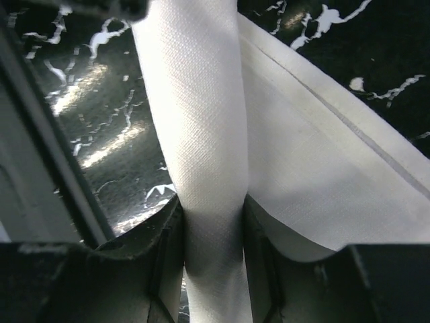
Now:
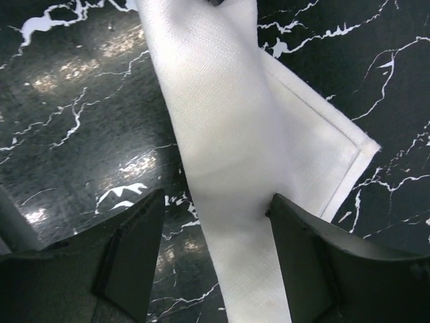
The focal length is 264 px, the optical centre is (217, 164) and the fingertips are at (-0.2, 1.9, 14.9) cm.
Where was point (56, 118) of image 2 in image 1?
[115, 119]
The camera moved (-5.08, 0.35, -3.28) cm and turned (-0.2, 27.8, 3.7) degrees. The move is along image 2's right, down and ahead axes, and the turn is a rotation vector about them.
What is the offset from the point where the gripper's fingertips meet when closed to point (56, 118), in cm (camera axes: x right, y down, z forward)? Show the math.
In image 1: (115, 119)
Lens distortion: small
With the camera's turn undone = (115, 119) rotated by (0.2, -27.8, -3.7) degrees = (-91, 114)
Disparity in x = -91 - 56 = -147 px
Pixels from centre = -91 - 217 = -308 px
Depth = (focal length × move right - pixels from centre × move ahead) / disparity = (264 × (-5.08) - (-308) × (-3.28)) / (-147) = (-1341.12 - 1010.24) / (-147) = -2351.36 / (-147) = 16.0 cm
Right of the camera = (x - centre x) × depth / focal length = (56 - 217) × 16.0 / 264 = -9.8 cm
Down from the camera = (y - centre y) × depth / focal length = (118 - 164) × 16.0 / 264 = -2.8 cm
Offset = (right, down, depth) - fingertips = (-9.8, -2.8, 16.0) - (-0.2, 1.9, 14.9) = (-9.6, -4.7, 1.1) cm
Between the fingers? no
